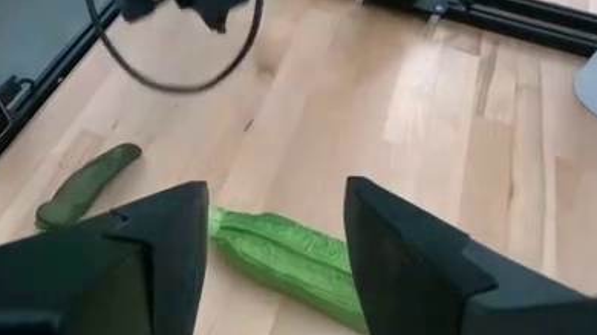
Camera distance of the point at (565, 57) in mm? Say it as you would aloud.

Seven hundred thirty-one millimetres

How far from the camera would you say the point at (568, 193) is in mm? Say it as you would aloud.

Five hundred ninety-two millimetres

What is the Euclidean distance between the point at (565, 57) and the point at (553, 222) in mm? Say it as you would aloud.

Two hundred eighty-seven millimetres

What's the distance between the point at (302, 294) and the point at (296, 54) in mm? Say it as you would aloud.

Three hundred thirty-nine millimetres

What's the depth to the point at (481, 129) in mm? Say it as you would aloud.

Six hundred twenty-nine millimetres

